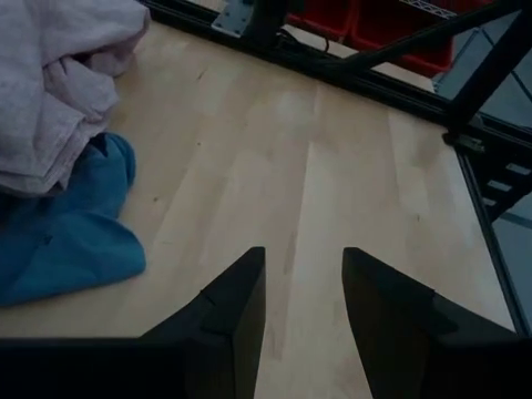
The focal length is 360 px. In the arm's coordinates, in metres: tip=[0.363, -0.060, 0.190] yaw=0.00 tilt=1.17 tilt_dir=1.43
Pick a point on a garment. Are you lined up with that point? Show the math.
Garment: pixel (64, 249)
Going straight down, the gripper lands: below the picture
Offset right in the picture ~ -0.117 m
Offset up in the picture ~ 0.097 m
Picture right, in the arm's axes = (cos(yaw), sin(yaw)) = (cos(0.00), sin(0.00)) = (1.000, 0.000)
Picture up, in the arm's axes = (-sin(yaw), cos(yaw)) = (0.000, 1.000)
Move = offset right * picture right + offset up * picture up = -0.117 * (1.000, 0.000) + 0.097 * (0.000, 1.000) = (-0.117, 0.097) m
Target = tip + move = (0.363, -0.060) + (-0.117, 0.097) = (0.246, 0.037) m
Distance to move = sqrt((-0.117)**2 + 0.097**2) = 0.152 m
Lined up (within 0.02 m)? 0.152 >= 0.02, so no
